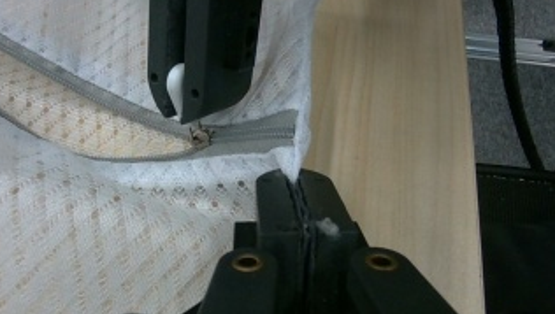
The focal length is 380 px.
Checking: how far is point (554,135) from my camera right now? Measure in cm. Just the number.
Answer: 96.6
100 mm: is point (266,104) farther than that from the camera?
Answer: Yes
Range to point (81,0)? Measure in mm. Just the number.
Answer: 164
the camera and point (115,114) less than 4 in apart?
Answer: No
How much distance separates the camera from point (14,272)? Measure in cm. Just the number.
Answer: 10.8
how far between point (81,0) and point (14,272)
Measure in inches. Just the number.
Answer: 4.6
